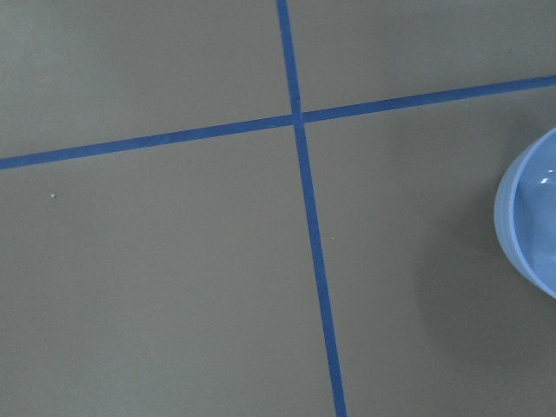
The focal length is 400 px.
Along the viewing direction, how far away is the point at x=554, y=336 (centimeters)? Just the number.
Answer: 36.6
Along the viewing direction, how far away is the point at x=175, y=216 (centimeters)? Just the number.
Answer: 37.0
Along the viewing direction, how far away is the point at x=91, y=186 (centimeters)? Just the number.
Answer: 37.1
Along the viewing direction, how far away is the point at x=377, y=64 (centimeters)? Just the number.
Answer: 37.1
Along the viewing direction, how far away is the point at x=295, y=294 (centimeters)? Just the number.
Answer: 36.8
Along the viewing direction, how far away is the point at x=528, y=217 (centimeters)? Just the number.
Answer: 36.5
